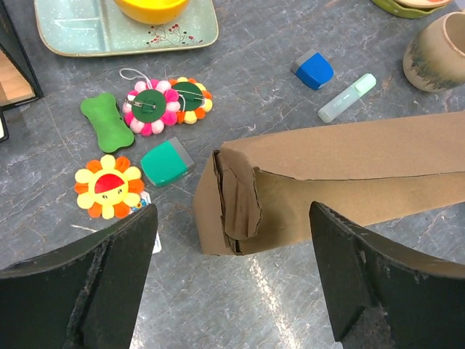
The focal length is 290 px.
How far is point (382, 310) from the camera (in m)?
0.077
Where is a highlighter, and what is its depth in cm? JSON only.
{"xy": [359, 89], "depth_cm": 41.8}
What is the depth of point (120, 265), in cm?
10.4
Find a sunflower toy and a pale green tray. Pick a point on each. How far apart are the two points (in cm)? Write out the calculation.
Sunflower toy: pixel (109, 187), depth ≈ 30.1 cm
Pale green tray: pixel (76, 28), depth ≈ 35.8 cm
Gap across the image ≈ 21.0 cm
Depth gap = 35.8 - 30.1 = 5.7 cm
Total distance = sqrt(gap across the image^2 + depth gap^2) = sqrt(21.0^2 + 5.7^2) = 21.8 cm
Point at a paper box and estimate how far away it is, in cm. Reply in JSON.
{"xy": [383, 170], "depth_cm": 14.1}
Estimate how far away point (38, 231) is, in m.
0.295
